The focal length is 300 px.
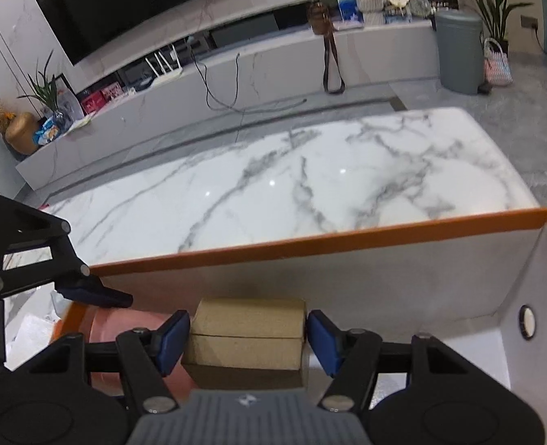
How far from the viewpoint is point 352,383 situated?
0.061 metres

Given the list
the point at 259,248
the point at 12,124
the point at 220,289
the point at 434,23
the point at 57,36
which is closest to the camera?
the point at 259,248

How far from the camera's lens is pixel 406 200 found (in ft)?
0.980

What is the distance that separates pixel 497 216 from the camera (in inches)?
4.75

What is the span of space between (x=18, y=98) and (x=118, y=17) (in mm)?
1213

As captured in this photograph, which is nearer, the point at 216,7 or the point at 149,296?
the point at 149,296

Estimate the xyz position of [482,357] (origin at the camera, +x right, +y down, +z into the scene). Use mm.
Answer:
(157, 94, 169)

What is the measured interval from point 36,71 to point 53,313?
2.228m

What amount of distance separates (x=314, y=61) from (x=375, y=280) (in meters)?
1.496

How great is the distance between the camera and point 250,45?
1.494 m

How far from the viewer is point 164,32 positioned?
4.860 feet

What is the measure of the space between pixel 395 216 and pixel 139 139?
1.826 metres

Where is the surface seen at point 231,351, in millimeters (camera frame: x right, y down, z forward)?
(-17, 54, 120)

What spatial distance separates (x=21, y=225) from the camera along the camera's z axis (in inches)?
4.41

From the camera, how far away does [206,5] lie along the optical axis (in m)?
1.378

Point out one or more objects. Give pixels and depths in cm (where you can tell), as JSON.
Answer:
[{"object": "brown cardboard box", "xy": [246, 316], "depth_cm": 13.2}, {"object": "white marble table", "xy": [295, 173], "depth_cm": 38.1}, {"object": "orange-rimmed box", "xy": [295, 245], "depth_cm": 14.7}, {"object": "grey bin", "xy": [458, 47], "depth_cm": 103.9}, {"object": "pink cup", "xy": [124, 324]}]

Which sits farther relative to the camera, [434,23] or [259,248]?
[434,23]

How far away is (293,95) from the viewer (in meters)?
1.531
